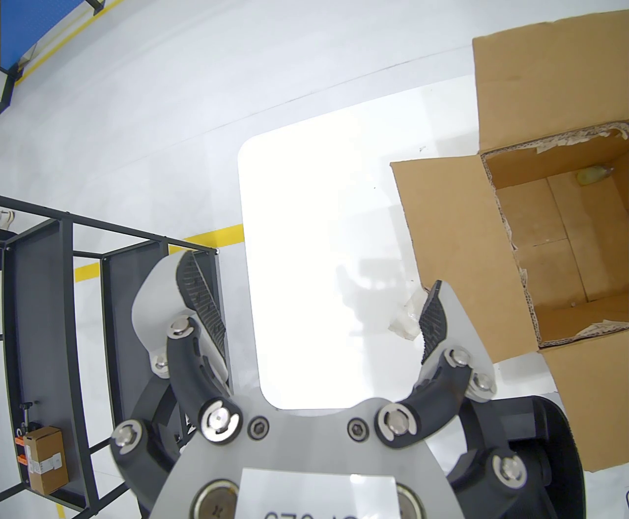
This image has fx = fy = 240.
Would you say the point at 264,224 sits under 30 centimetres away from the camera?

No

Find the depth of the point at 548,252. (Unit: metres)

The point at 548,252 sits about 0.368 metres away.

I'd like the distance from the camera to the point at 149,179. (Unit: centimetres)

142.3 centimetres or so.

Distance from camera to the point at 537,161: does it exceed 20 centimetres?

Yes

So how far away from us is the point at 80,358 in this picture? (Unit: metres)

1.410 metres.

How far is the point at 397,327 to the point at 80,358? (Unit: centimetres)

They're about 195.0 centimetres apart.

